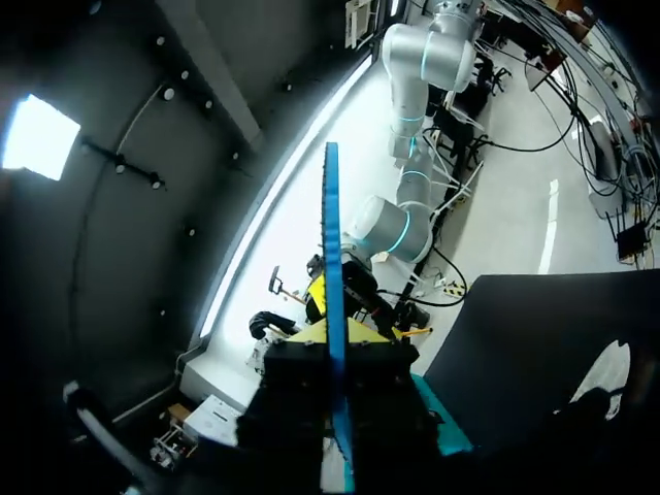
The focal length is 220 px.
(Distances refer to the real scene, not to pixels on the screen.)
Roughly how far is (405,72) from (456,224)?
9.166ft

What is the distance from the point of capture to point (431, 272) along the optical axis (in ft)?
9.126

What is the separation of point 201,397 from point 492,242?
4632 mm

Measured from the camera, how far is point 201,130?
6.953 feet

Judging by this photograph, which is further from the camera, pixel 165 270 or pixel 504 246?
pixel 165 270

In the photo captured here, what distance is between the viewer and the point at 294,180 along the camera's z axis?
10.858 feet

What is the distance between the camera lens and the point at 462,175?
2.977 meters

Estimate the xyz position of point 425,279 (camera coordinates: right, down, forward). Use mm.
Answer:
(1279, 534, 2865)

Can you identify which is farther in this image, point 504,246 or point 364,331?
point 504,246

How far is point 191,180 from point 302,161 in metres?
1.774

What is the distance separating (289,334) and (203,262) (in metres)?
1.872

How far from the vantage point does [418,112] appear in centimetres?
48.8

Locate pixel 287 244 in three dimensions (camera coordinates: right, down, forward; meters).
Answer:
(-0.716, 0.039, 3.204)

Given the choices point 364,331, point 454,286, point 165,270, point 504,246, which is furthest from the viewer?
point 165,270

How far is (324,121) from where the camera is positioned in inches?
122.04

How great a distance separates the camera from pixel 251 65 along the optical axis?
205.4cm

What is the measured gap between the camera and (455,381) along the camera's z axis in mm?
445

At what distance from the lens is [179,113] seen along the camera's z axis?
64.55 inches

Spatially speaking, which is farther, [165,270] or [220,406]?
[165,270]

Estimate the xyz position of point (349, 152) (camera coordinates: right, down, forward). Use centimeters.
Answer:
(22.5, -145.1, 328.9)

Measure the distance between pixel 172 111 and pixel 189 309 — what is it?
3.041 meters

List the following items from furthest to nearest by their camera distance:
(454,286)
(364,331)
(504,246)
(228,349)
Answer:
(228,349) > (454,286) > (504,246) > (364,331)

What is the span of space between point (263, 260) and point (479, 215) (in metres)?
3.050
